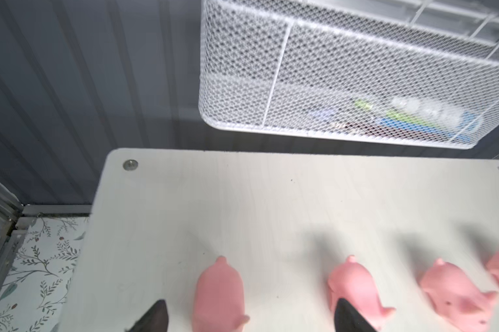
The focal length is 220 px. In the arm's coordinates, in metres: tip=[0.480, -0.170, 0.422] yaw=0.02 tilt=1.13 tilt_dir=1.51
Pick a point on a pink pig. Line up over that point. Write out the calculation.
Pink pig: pixel (219, 318)
Going straight down, the gripper lands at: (238, 325)
Error right in the image ≈ -0.010 m
Error up in the image ≈ 0.003 m
Image right, in the arm's axes = (cos(yaw), sin(yaw)) = (cos(0.02), sin(0.02)) = (1.000, 0.020)
Image up, in the arm's axes = (-sin(yaw), cos(yaw)) = (-0.020, 1.000)
Move = error right · image right + error up · image up = -0.010 · (1.000, 0.020) + 0.003 · (-0.020, 1.000) = (-0.010, 0.003) m
Target = tip + move = (0.480, -0.170) + (-0.010, 0.003) = (0.470, -0.167) m
Distance to move = √((-0.010)² + 0.003²) = 0.010 m
Lined up already (within 0.02 m)? 0.010 < 0.02, so yes
